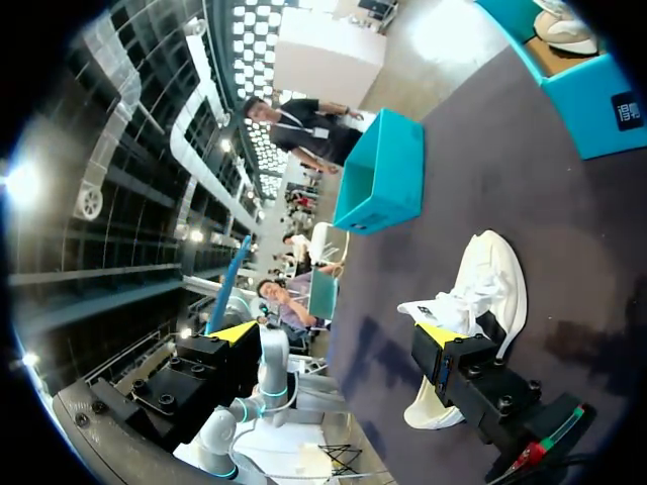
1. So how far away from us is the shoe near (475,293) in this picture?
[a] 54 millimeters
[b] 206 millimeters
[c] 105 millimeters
[b] 206 millimeters
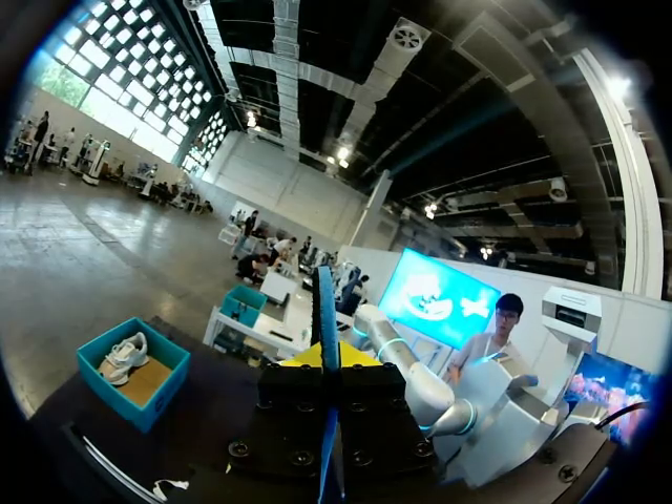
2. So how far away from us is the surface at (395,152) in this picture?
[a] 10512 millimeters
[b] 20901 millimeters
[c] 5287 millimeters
[c] 5287 millimeters
